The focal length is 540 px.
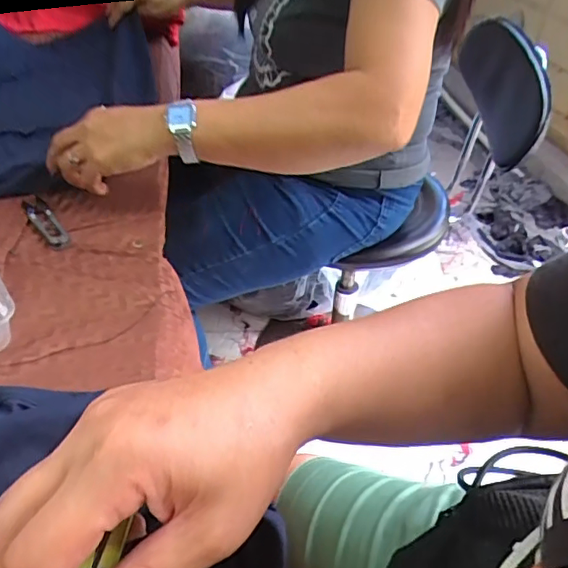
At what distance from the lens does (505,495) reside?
1.111 ft

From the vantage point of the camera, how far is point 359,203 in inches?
32.36

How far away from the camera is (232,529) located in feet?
0.619

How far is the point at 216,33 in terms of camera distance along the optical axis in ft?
3.961

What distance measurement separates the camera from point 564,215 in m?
1.755

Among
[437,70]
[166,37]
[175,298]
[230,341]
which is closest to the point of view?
[175,298]

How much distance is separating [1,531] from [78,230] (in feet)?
1.398

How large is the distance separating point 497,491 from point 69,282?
38.5 centimetres

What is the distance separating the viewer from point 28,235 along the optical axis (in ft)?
1.788

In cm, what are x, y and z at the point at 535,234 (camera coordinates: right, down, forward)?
(79.5, -15.7, 170.0)

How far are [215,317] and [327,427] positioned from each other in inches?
46.22

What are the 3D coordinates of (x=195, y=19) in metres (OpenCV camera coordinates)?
(-0.202, -0.605, 1.230)

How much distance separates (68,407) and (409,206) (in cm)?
65.6

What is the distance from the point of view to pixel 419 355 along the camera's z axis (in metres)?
0.267

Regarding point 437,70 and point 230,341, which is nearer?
point 437,70

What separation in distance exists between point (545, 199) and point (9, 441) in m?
1.908

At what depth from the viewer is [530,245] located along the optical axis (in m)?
1.628

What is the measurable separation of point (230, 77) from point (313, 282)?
0.589 meters

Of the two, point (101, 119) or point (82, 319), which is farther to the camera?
point (101, 119)

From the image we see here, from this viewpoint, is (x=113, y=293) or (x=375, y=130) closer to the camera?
(x=113, y=293)

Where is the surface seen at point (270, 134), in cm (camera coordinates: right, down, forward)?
(-1.3, -14.6, 52.5)

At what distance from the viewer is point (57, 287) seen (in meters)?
0.481

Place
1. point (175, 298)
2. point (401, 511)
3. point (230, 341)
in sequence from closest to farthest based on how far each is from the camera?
point (401, 511) < point (175, 298) < point (230, 341)
